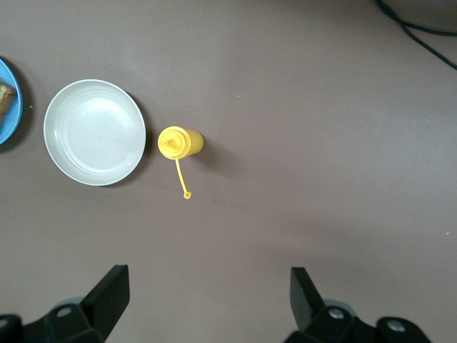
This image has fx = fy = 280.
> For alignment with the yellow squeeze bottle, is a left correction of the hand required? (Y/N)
Y
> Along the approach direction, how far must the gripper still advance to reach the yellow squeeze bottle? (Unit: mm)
approx. 250 mm
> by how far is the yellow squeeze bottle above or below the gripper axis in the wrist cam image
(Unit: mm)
75 mm up
